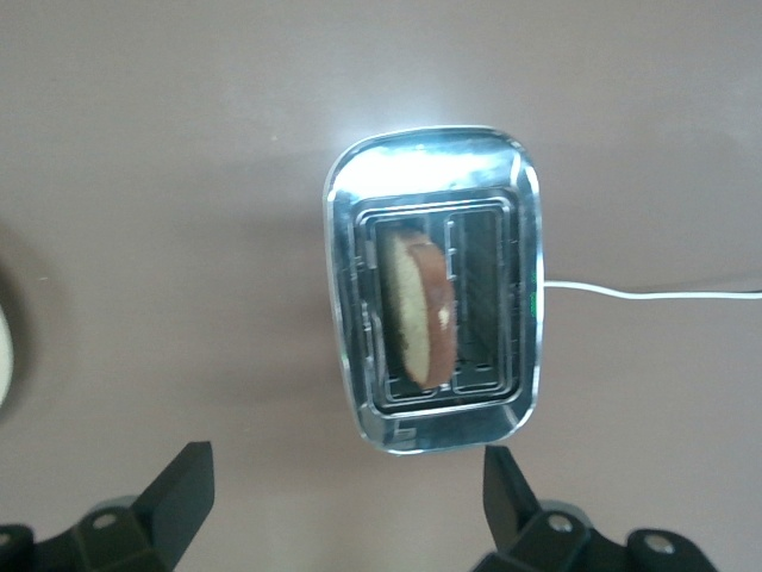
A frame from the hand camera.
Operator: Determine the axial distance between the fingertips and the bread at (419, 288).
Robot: 130 mm ahead.
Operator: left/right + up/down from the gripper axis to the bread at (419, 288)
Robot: The sideways and vertical offset from the gripper's axis to the bread at (419, 288) is 34 mm to the right and 44 mm up.
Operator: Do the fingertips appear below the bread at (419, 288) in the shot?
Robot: Yes.
